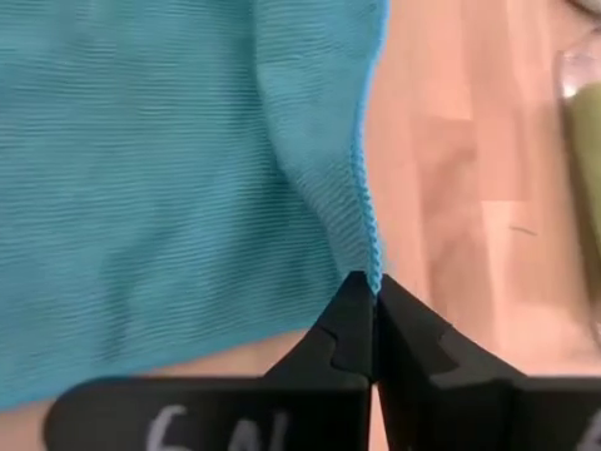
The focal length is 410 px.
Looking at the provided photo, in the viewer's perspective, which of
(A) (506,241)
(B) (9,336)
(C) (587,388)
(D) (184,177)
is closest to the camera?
(C) (587,388)

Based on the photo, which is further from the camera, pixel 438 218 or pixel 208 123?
pixel 438 218

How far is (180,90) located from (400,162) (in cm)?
10.9

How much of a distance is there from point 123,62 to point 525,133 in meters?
0.233

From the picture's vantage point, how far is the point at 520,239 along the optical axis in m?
0.235

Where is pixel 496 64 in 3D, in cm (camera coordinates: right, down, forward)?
(12.7, -10.4, 25.1)

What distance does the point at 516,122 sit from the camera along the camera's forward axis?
25.1 centimetres

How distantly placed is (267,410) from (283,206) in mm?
137

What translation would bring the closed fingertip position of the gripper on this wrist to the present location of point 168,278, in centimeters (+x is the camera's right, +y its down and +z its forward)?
(-6.8, 0.1, 4.6)

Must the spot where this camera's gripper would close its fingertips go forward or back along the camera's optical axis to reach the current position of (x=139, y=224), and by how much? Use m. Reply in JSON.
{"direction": "forward", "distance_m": 0.044}

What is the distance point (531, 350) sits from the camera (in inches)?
8.86

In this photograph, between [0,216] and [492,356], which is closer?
[492,356]

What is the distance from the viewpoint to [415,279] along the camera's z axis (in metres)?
0.200

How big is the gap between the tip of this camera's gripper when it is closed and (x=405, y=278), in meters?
0.096

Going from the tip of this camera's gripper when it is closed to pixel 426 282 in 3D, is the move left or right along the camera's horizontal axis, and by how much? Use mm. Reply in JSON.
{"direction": "right", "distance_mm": 44}

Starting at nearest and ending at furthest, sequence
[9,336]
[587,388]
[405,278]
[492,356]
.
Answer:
[587,388]
[492,356]
[9,336]
[405,278]

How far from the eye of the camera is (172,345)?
15.1 cm

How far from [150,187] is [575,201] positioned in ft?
0.876

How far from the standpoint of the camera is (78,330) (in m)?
0.143

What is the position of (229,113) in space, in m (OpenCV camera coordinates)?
(-0.029, -0.046, 0.171)

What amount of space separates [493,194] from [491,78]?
3.02 inches

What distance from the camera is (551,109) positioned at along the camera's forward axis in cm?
26.7

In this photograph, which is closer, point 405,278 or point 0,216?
point 0,216

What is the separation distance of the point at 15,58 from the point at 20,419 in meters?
0.119

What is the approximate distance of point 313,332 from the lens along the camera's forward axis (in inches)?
2.77

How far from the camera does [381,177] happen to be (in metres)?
0.202

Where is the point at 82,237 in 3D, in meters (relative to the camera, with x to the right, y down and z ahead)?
(-0.075, 0.004, 0.147)
